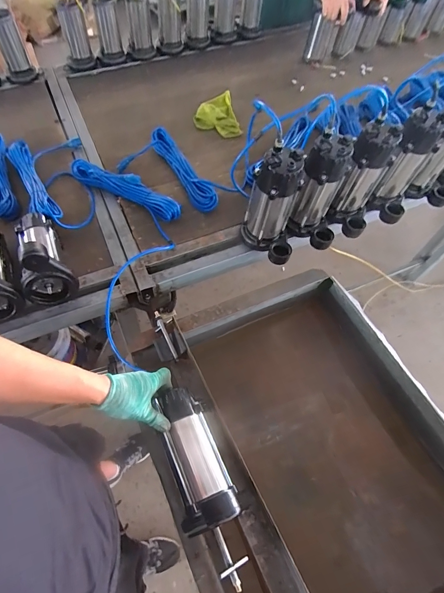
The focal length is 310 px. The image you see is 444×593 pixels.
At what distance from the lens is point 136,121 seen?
1.308 meters

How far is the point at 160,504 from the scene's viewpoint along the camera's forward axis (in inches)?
46.67

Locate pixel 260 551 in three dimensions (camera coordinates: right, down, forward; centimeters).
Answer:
(6.7, 45.4, 50.2)

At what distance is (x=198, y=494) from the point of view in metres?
0.460

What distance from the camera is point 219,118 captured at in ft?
3.959

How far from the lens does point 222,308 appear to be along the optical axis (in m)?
0.777

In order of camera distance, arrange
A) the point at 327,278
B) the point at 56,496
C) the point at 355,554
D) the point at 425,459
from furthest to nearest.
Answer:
the point at 327,278 → the point at 425,459 → the point at 355,554 → the point at 56,496

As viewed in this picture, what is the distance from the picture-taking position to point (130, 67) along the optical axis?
4.910 ft

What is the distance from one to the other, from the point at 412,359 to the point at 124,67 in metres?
1.964

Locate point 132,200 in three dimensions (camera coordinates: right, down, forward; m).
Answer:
(-0.278, -0.274, 0.967)

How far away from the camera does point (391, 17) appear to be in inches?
62.15

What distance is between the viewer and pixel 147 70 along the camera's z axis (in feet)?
4.944

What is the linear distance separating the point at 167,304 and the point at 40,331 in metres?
0.345

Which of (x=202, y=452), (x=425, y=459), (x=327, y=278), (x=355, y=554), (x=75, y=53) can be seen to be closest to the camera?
(x=202, y=452)

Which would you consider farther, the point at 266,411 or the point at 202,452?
the point at 266,411

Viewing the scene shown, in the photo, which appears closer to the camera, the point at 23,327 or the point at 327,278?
the point at 23,327

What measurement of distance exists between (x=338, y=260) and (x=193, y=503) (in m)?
1.769

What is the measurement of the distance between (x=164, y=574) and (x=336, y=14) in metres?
2.204

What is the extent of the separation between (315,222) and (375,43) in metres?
1.210

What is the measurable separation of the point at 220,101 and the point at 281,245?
71.6 centimetres

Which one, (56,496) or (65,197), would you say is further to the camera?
(65,197)

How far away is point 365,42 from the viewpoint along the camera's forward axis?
1553 mm

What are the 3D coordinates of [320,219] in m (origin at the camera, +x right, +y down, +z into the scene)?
(0.264, -0.197, 0.932)
